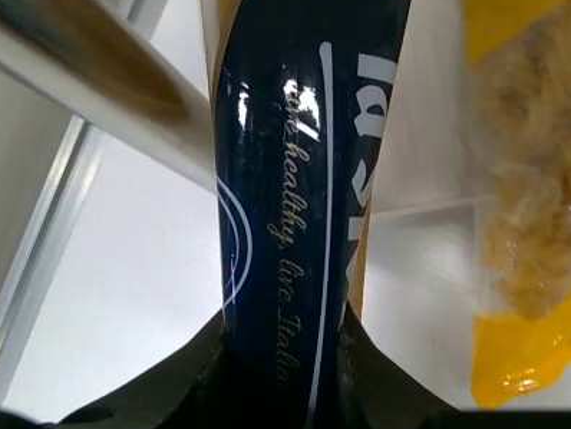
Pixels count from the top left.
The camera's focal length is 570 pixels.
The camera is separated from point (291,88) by 95 mm.
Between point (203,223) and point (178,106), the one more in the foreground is point (178,106).
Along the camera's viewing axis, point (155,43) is 357 mm out.
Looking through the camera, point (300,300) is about 102 mm away.
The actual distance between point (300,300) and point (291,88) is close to 37 mm.
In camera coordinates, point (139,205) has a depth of 338 mm.
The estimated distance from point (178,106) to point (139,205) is 203 mm.
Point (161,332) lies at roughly 321 mm from the camera.
